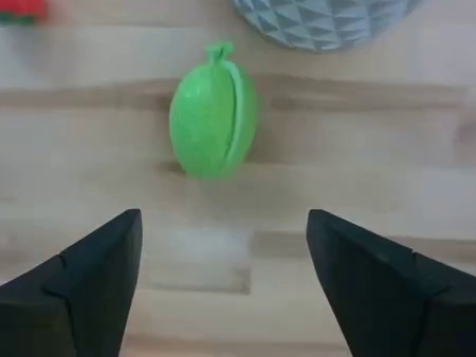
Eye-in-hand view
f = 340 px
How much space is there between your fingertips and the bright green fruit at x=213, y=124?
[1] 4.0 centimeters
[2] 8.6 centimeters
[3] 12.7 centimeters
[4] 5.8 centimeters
[2] 8.6 centimeters
